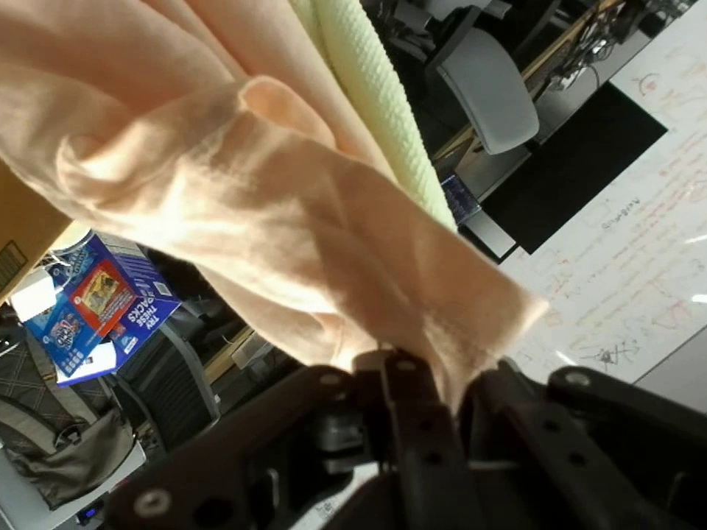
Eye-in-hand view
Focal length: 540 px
Input: Given 4.1 metres, is the spot at pixel column 448, row 40 nearer the camera than that? Answer yes or no.
Output: Yes.
Input: Let me know the depth of the spot at pixel column 641, row 179.
Output: Estimated at 2.88 metres.
Input: which of the spot at pixel column 439, row 397 and the spot at pixel column 96, row 386 does the camera see from farther away
Output: The spot at pixel column 96, row 386 is deeper.
Input: Give the depth of the spot at pixel column 237, row 193 relative to the camera.
Output: 0.13 metres.
Input: Which sits further from the lens, the spot at pixel column 413, row 67 or the spot at pixel column 450, row 256?
Output: The spot at pixel column 413, row 67 is further.
Input: Any idea how far the spot at pixel column 96, row 386 is from the spot at pixel column 439, row 397?
Output: Roughly 1.87 metres in a straight line.
Input: How far do you reckon the spot at pixel column 641, row 179 is from the spot at pixel column 237, row 193?
Output: It comes to 3.16 metres.
